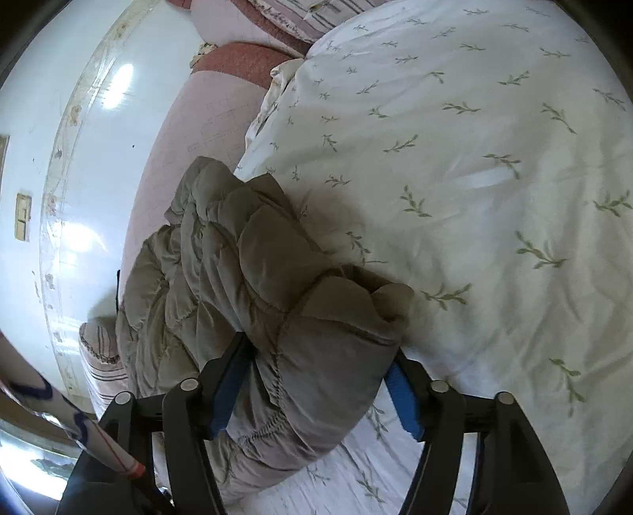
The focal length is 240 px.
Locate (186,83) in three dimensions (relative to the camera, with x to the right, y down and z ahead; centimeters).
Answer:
(-27.4, -41.0, 35.5)

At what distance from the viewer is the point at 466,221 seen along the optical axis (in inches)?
3.93

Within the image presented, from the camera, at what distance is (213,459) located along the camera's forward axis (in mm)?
119

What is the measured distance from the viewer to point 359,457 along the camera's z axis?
0.12 m

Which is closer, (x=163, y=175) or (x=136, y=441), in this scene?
(x=136, y=441)

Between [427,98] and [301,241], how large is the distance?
14.0 cm

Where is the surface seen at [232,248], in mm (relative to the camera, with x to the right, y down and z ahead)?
(-42, -13, 122)

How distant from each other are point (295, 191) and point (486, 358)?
20.5cm

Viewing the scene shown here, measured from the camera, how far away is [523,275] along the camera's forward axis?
7.4 cm

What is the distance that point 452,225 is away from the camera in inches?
4.16

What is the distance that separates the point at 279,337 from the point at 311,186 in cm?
15.0

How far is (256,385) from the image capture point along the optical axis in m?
0.11

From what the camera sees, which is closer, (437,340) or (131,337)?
(437,340)

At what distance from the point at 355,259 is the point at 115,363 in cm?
81.6

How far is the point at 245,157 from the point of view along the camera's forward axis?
1.238ft

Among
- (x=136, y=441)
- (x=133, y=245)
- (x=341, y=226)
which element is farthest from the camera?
(x=133, y=245)

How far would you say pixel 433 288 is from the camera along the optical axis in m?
0.11

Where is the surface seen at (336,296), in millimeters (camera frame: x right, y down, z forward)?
(8, 8, 90)

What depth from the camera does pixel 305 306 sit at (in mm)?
91

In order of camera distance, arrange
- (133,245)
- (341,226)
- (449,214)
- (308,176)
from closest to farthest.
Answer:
(449,214), (341,226), (308,176), (133,245)

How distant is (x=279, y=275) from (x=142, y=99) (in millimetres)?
794

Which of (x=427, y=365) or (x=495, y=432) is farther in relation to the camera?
(x=427, y=365)

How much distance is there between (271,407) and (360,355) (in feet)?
0.17
